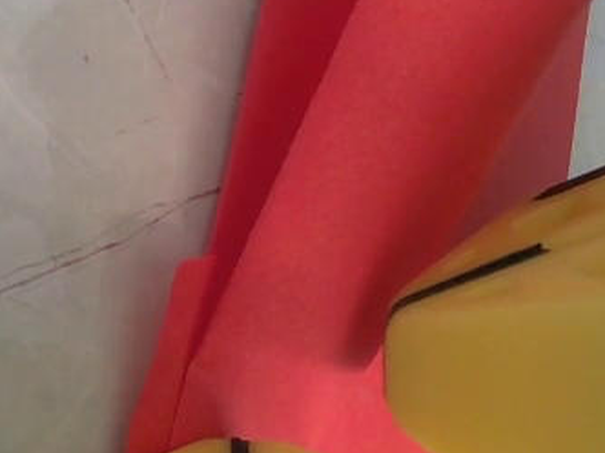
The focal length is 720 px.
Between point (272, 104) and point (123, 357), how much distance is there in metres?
0.038

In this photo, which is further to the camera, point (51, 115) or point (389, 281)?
point (389, 281)

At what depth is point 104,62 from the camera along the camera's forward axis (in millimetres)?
78

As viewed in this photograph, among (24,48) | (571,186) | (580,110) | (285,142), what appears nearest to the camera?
(24,48)

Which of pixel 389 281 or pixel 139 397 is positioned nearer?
pixel 139 397

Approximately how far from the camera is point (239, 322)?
94 millimetres

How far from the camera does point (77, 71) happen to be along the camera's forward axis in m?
0.076

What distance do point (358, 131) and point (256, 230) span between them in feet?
0.066

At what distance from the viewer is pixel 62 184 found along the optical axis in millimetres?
76

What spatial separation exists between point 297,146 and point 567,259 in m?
0.036

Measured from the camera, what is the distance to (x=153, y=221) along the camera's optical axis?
0.281 feet

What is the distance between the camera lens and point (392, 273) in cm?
11.1

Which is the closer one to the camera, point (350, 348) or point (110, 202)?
point (110, 202)

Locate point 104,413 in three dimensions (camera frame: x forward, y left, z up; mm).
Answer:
(83, 23, -22)

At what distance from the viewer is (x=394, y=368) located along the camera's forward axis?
0.292 feet

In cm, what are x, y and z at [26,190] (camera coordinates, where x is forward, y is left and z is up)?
(7.3, 2.9, 0.4)

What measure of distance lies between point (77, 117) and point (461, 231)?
0.074m

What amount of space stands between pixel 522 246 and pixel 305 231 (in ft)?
0.095

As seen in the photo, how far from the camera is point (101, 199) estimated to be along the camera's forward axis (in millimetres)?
80

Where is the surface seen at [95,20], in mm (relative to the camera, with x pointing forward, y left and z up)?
(77, 23, 23)

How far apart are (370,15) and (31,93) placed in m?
0.048

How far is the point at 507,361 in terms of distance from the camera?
0.077m

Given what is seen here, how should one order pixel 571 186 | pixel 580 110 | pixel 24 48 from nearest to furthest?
pixel 24 48 → pixel 571 186 → pixel 580 110
